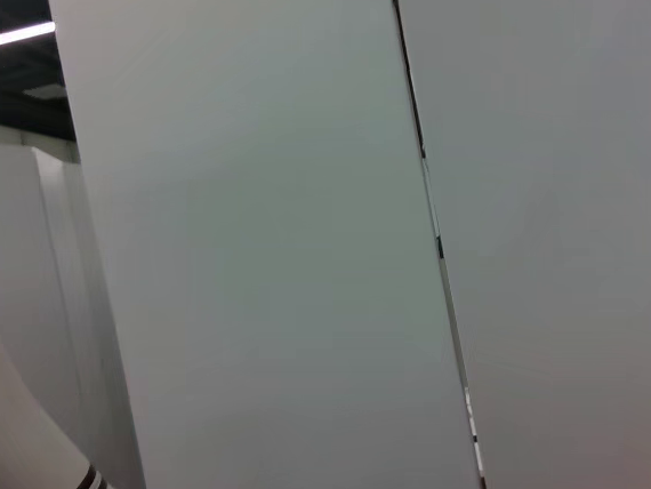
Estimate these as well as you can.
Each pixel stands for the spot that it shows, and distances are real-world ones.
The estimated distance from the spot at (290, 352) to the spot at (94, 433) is 1.91 metres.
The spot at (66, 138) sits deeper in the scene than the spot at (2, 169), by 3.54 metres.
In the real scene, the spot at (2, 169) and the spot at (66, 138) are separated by 3.76 metres, point to point.
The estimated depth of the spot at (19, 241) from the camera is 2.36 metres.
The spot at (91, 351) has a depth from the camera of 2.56 metres.
